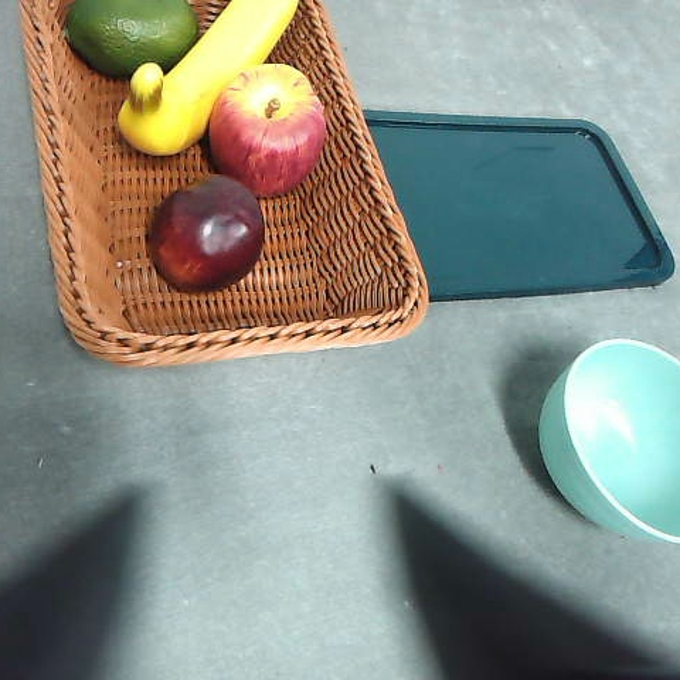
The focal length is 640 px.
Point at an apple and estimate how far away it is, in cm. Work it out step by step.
Pixel: (268, 128)
Endpoints: (219, 96), (319, 158)
Size in pixels = √((319 − 219)² + (158 − 96)²) = 118 px
Real size ≈ 6.7 cm
Distance from the camera = focal length × real size / size in pixels = 640 × 6.7 / 118 = 36.3 cm
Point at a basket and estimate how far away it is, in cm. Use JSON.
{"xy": [85, 271], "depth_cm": 30.9}
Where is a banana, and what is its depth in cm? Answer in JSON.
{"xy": [203, 71], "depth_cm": 38.8}
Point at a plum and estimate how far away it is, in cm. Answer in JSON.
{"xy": [206, 233], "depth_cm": 32.8}
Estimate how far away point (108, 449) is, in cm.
33.3
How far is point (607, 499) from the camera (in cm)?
34.4
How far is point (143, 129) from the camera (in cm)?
34.8
